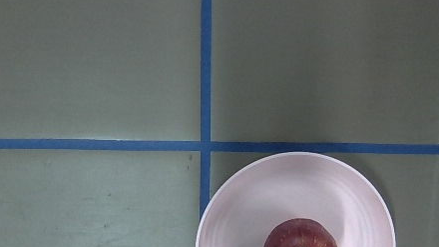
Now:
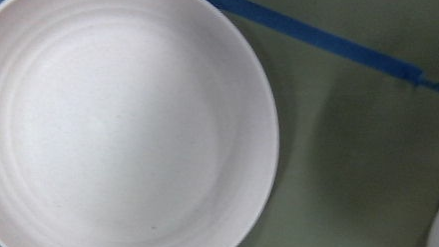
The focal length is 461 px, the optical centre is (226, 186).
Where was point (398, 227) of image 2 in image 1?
out of view
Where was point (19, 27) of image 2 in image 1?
[223, 201]
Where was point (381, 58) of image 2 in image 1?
[431, 147]
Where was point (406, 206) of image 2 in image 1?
out of view
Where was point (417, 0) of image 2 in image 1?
out of view
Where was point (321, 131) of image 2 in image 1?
[410, 200]
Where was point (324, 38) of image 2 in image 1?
[394, 147]
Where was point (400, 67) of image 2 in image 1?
out of view
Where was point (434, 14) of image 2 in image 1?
out of view
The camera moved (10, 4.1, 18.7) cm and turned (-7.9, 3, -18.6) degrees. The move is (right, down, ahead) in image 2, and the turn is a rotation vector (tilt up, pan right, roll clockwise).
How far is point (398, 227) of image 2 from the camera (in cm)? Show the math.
In image 1: out of view, so can't triangulate
Depth by eye: about 32.4 cm
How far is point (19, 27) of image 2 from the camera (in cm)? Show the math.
In image 1: (223, 201)
Lens distortion: small
Without the rotation = (223, 201) rotated by (7.9, -3, 18.6) degrees = (205, 133)
Shift in x = 205 - 19 = 186 px
Pixels from centre = 205 - 226 = -21 px
Depth = (focal length * move right - pixels from centre * move ahead) / shift = (461 * 10 - (-21) * 18.7) / 186 = (4610 - (-392.7)) / 186 = 5002.7 / 186 = 26.9 cm
